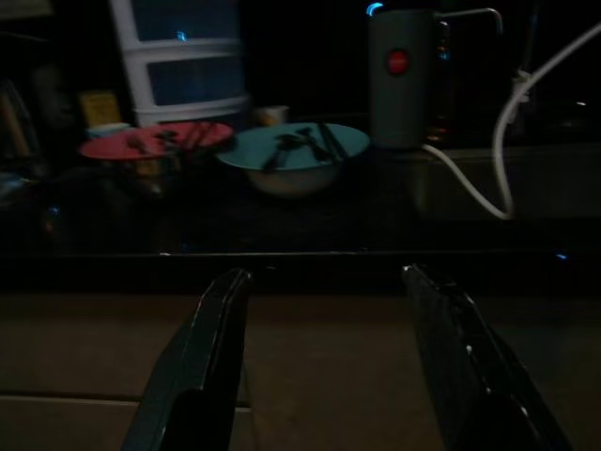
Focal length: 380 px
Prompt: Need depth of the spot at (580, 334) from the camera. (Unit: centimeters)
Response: Depth: 40.2 cm.

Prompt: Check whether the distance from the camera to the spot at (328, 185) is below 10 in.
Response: no

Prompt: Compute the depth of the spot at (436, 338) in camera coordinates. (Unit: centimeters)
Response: The spot at (436, 338) sits about 8.5 cm away.

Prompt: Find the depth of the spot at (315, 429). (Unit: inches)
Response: Roughly 20.4 in from the viewpoint.

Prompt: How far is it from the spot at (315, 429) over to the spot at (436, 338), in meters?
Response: Around 0.502 m, point to point.

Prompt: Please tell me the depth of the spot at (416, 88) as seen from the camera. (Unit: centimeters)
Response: Looks like 70.9 cm.

